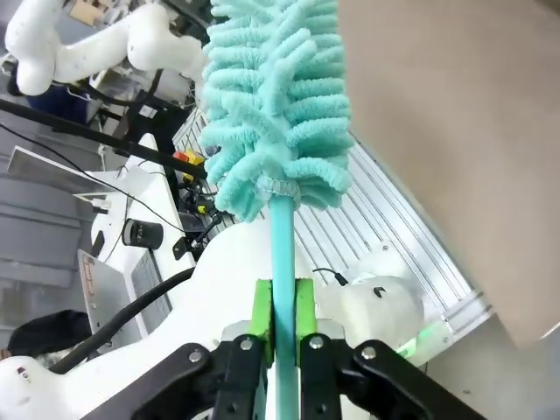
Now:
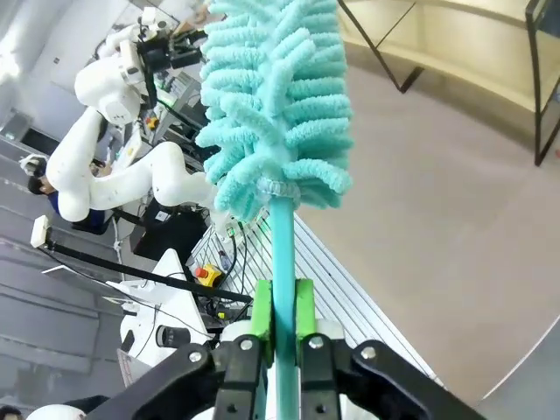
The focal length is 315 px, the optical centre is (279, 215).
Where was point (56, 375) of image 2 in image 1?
[39, 292]
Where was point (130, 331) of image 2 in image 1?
[101, 232]
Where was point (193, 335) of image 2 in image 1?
[167, 230]
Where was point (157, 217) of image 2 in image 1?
[140, 112]
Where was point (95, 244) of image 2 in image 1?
[79, 150]
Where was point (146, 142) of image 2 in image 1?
hidden
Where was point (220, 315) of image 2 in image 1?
[201, 209]
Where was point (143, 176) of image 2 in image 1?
[119, 39]
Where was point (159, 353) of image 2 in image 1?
[128, 254]
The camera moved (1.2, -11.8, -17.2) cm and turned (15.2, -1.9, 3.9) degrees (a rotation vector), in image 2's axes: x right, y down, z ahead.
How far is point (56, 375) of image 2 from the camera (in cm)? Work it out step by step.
Match in image 1: (39, 292)
Lens distortion: too large to triangulate
Estimated depth ≈ 260.9 cm
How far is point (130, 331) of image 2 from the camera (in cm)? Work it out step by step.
Match in image 1: (101, 232)
Lens distortion: too large to triangulate
Estimated depth ≈ 130.9 cm
